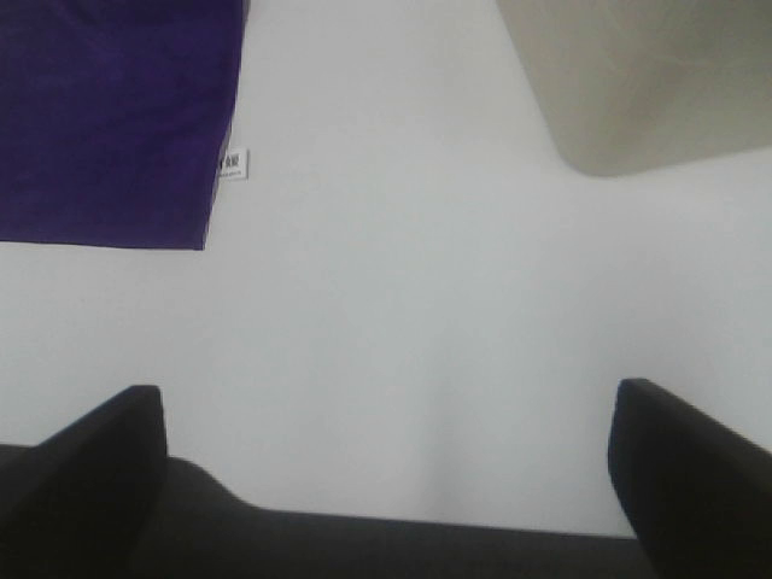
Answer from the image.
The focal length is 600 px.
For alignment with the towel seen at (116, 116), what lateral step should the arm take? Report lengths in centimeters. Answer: The left/right gap between the gripper fingers and the towel seen at (116, 116) measures 17.6 centimeters to the left.
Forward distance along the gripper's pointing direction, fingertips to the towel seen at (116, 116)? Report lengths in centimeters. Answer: Projected onto the approach axis, the distance from the fingertips to the towel seen at (116, 116) comes to 32.4 centimeters.
